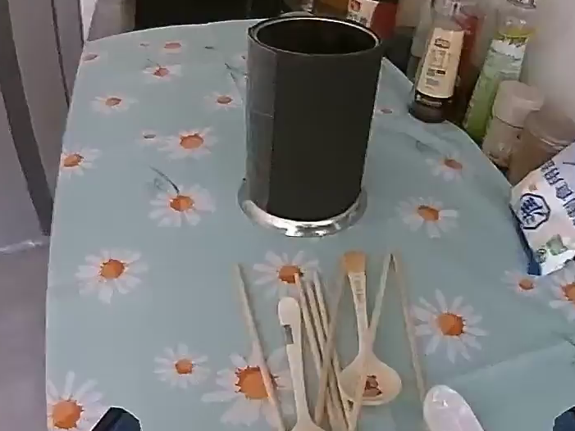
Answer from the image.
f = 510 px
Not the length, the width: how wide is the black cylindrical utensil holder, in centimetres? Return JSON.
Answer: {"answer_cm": 10.0}
